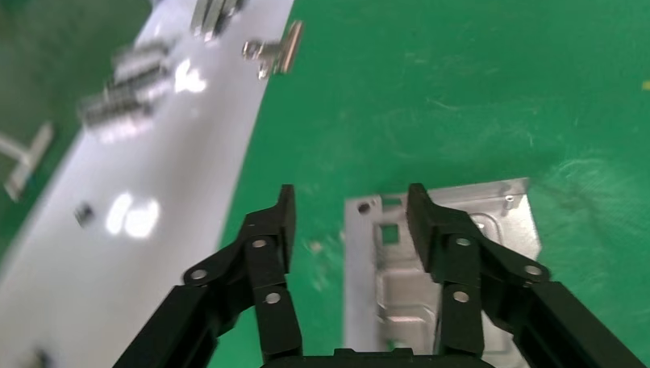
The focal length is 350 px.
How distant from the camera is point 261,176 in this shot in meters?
0.306

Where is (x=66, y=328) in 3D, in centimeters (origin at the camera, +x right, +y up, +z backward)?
(-34.1, -19.1, -45.9)

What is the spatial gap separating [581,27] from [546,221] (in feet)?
0.564

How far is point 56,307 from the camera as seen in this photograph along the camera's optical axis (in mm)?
482

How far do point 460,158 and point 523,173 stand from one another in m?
0.042

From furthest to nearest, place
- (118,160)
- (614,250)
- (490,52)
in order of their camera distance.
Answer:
(118,160) > (490,52) > (614,250)

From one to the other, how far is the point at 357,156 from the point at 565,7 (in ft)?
0.703

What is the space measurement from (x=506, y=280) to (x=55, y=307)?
588mm

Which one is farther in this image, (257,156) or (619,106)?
(257,156)

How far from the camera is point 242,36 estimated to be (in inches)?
24.76

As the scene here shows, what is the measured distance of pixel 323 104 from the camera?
0.322m

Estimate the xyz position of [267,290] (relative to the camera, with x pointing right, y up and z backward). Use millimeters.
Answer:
(-16, -30, -97)

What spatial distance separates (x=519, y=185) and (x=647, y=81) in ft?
0.390

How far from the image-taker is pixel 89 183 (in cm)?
57.4

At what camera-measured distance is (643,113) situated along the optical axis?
226 mm

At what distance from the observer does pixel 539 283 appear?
0.097 metres

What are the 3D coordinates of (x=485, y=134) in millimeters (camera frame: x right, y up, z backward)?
(117, 36, -255)

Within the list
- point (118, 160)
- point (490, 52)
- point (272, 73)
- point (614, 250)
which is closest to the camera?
point (614, 250)

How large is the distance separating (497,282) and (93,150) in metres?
0.690

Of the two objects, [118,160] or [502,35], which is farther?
[118,160]

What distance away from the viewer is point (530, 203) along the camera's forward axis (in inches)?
8.75

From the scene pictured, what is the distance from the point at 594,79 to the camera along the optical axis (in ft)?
0.816

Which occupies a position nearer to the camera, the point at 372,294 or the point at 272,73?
the point at 372,294
